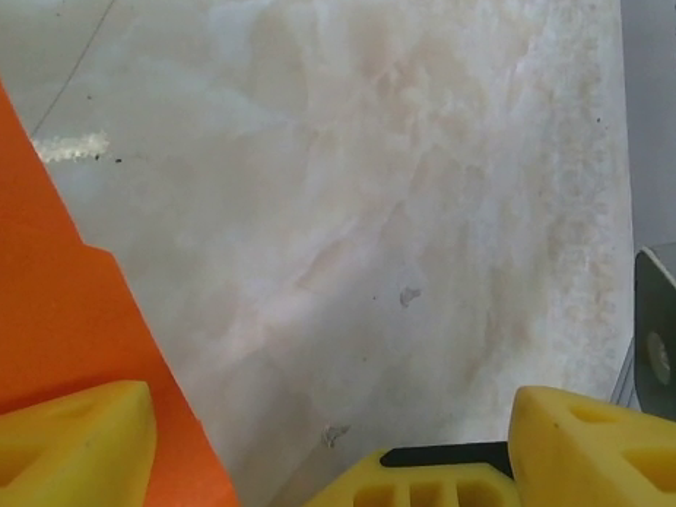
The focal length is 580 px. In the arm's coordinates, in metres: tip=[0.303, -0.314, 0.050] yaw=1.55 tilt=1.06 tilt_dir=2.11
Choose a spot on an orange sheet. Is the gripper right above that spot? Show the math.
Orange sheet: pixel (2, 314)
Spot straight below the gripper: (183, 377)
Offset right in the image ≈ -0.036 m
Offset up in the image ≈ 0.017 m
Image right, in the arm's axes = (cos(yaw), sin(yaw)) = (cos(1.55), sin(1.55)) = (0.021, 1.000)
Image up, in the arm's axes = (-sin(yaw), cos(yaw)) = (-1.000, 0.021)
Move = offset right × image right + offset up × image up = -0.036 × (0.021, 1.000) + 0.017 × (-1.000, 0.021) = (-0.018, -0.036) m
Target = tip + move = (0.303, -0.314) + (-0.018, -0.036) = (0.285, -0.350) m
Length of the move = √((-0.018)² + (-0.036)²) = 0.040 m
Lined up (within 0.02 m)? 0.040 ≥ 0.02, so no
